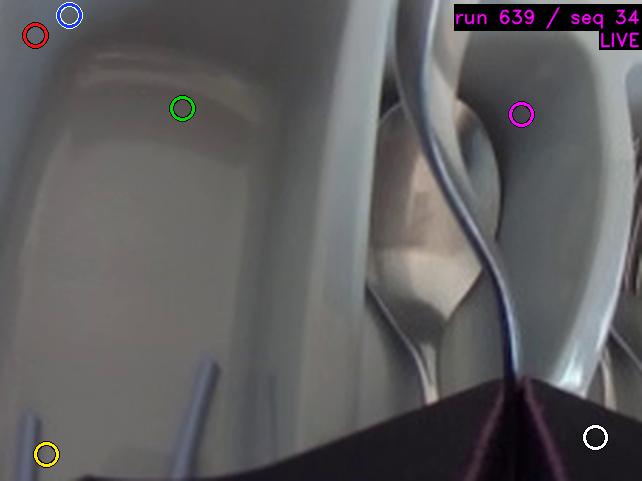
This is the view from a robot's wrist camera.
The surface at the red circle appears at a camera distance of 5.6 in.
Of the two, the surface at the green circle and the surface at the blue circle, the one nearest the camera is the surface at the blue circle.
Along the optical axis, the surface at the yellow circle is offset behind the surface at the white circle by 2.9 in.
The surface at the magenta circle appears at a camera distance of 6.4 in.
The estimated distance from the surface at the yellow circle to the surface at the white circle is 4.9 in.
